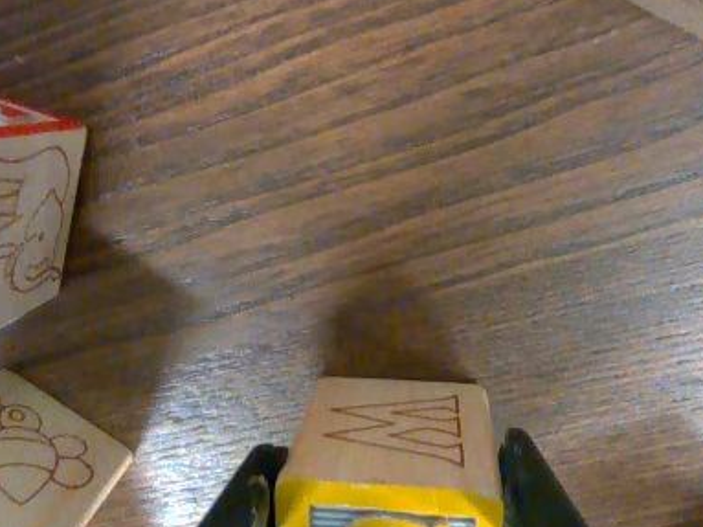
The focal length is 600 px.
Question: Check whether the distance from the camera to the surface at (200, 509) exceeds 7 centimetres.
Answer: Yes

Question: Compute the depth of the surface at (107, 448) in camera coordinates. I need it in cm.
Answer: About 11.6 centimetres

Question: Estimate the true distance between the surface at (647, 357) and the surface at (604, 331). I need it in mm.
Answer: About 9 millimetres

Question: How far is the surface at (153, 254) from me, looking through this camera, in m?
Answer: About 0.107 metres

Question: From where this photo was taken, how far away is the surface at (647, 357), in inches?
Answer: About 4.0 inches

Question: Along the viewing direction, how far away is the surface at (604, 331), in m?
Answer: About 0.102 metres

